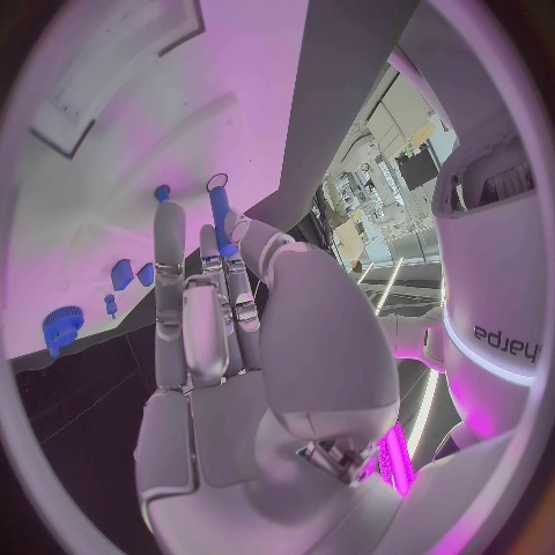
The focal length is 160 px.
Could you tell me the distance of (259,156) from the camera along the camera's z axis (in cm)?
14.6

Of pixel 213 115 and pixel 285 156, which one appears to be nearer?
pixel 213 115

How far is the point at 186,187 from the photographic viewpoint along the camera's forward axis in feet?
0.370

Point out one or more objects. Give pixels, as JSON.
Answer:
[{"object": "board", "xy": [128, 208]}, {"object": "peg", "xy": [219, 213]}, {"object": "gear", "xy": [64, 327]}]

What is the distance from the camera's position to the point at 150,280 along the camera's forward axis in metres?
0.155

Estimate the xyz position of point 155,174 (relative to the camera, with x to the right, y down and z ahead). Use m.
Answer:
(-0.079, -0.056, 0.079)

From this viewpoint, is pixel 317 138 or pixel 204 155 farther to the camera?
pixel 317 138

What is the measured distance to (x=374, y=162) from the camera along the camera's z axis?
6.299 ft

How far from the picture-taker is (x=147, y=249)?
134 mm

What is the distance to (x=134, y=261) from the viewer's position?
13.1cm

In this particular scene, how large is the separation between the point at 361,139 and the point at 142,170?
247.8 centimetres

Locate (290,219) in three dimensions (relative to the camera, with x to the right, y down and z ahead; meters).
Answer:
(0.063, -0.153, 0.503)

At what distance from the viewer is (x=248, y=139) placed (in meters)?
0.115

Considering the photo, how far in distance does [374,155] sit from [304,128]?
268.9cm

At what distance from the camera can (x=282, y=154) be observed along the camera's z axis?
0.168m

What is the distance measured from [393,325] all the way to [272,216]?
1.261ft

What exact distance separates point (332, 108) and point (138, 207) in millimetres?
212

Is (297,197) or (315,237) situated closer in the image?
(297,197)
